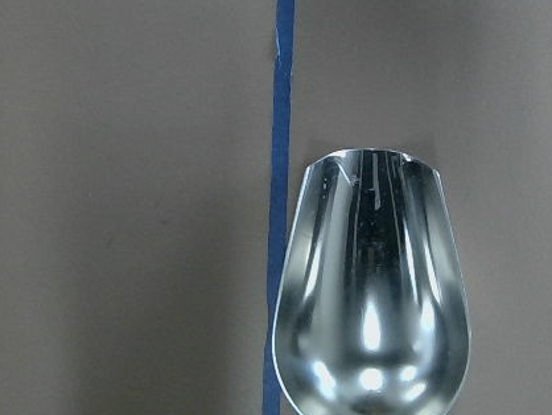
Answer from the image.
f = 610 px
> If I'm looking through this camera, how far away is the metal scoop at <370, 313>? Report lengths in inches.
Close to 12.5 inches.
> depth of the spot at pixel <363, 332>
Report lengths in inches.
Estimated at 12.5 inches.
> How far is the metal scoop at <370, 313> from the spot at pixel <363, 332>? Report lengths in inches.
Estimated: 0.4 inches.
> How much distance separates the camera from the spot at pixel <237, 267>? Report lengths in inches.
The spot at pixel <237, 267> sits about 13.7 inches away.
